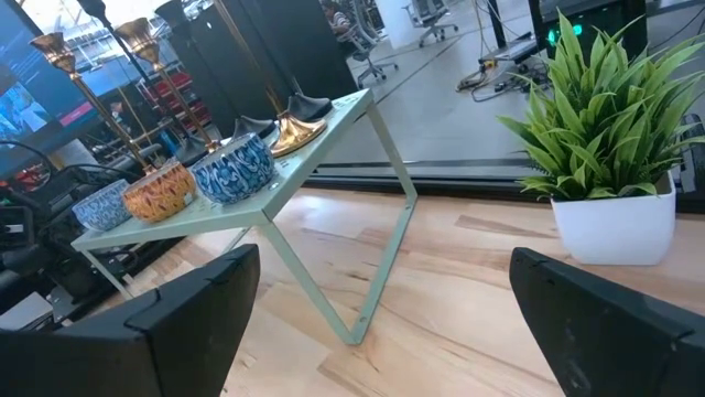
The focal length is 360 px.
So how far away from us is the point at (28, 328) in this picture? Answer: Maybe 66.1 centimetres.
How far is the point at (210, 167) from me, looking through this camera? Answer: Approximately 26.2 centimetres.
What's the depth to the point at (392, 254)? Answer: 39.3 centimetres.
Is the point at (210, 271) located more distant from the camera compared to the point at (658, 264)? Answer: No.
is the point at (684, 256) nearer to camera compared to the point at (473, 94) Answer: Yes.
